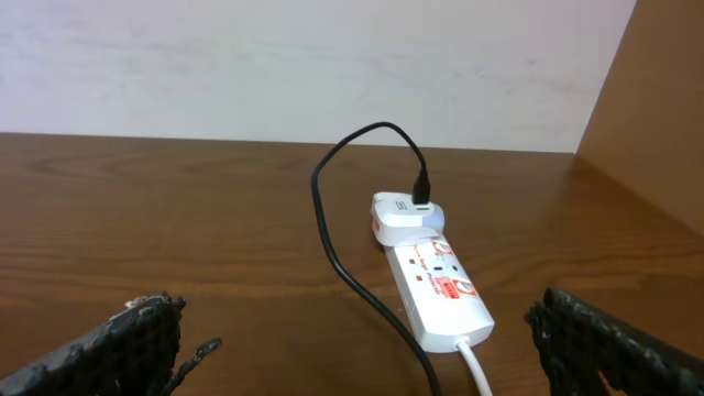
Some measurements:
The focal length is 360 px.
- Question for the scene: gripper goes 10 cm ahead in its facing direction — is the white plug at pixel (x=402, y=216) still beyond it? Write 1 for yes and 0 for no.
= 1
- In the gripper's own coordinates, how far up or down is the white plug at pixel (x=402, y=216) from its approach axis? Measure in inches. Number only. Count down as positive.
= 3.6
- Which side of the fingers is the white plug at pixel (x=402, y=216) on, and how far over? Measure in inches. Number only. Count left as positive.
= -2.0
